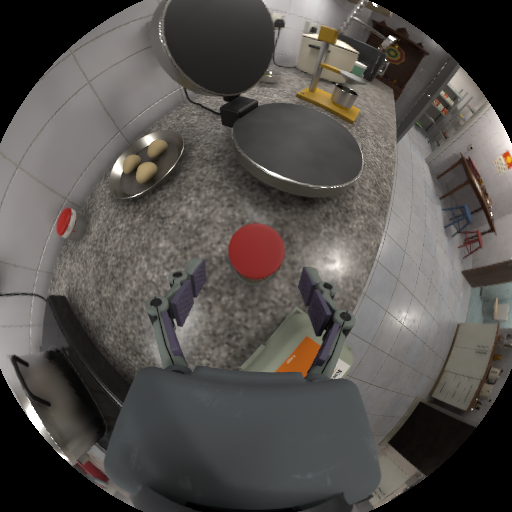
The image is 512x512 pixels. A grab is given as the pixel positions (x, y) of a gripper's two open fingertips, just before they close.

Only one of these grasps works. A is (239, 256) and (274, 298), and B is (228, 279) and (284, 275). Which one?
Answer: B

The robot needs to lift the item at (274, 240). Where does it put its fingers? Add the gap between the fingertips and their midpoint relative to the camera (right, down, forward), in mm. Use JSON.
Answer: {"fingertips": [[222, 250], [289, 263]], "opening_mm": 69, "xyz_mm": [0, 1, 168]}

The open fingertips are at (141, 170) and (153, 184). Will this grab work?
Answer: Yes

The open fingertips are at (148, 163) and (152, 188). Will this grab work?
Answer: Yes

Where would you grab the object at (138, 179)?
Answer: [[136, 187], [162, 164]]

